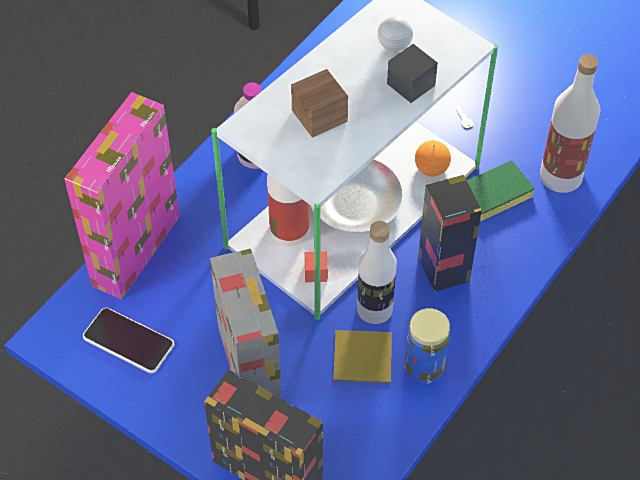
- Any idea how far the box @ <262, 433> is from point <376, 99>, in m?
- 0.55 metres
- what is distance of the bottle @ <571, 131> to the camera
Use m.
- 2.26 metres
- What depth does the camera see point <397, 158> at, in m?
- 2.42 metres
- Who is nearer to the camera, point <492, 178> or the box @ <262, 433>?
- the box @ <262, 433>
- closer one? the block @ <412, 73> / point <167, 7>
- the block @ <412, 73>
- quick q: point <256, 113> under 1.2 metres from the cam? Yes or no?
- no
